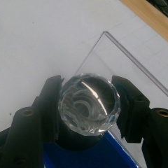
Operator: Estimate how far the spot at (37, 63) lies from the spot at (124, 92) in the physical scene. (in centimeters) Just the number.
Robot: 17.3
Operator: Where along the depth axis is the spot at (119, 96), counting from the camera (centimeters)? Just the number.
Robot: 9.0
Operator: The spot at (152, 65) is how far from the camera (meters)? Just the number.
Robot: 0.274
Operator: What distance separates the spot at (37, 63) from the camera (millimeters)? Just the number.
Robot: 228
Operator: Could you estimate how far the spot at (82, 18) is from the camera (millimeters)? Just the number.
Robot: 294
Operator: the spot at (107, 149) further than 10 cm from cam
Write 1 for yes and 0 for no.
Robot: 1
